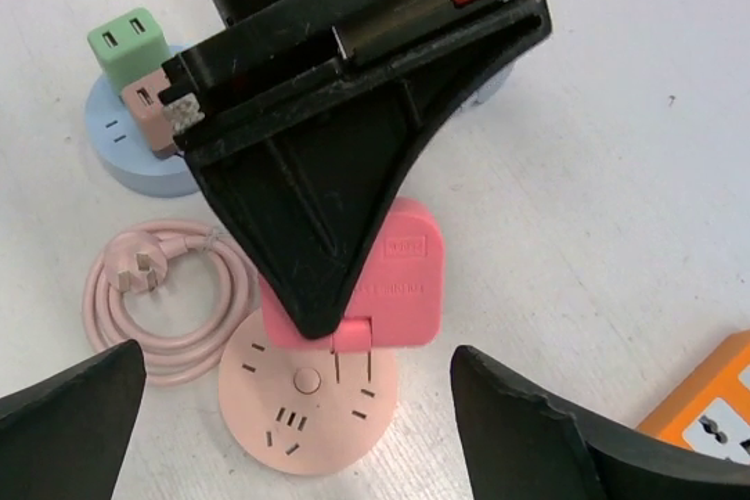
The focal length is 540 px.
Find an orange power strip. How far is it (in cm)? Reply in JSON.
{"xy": [710, 417], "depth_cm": 29.5}
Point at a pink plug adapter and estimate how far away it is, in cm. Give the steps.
Location: (141, 94)
Endpoints: (140, 79), (175, 150)
Apparent size = √((175 - 140)² + (150 - 79)²) = 79 px
True size ≈ 4.5 cm
Distance = focal length × true size / apparent size = 540 × 4.5 / 79 = 30.8 cm
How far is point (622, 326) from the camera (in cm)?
34.1
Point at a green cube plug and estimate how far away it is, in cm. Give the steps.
Location: (129, 46)
Endpoints: (101, 64), (160, 31)
Apparent size = √((160 - 101)² + (64 - 31)²) = 68 px
True size ≈ 3.9 cm
Distance = focal length × true size / apparent size = 540 × 3.9 / 68 = 31.0 cm
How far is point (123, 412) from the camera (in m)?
0.135
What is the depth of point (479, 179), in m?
0.370
